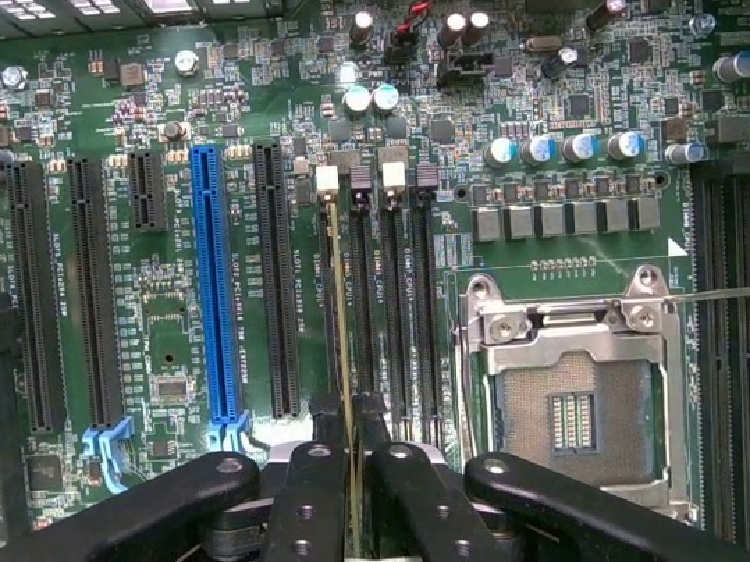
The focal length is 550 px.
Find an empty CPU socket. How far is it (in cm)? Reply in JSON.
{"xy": [573, 401], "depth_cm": 18.3}
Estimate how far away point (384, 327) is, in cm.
18.4
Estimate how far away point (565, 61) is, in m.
0.169
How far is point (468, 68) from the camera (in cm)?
17.6
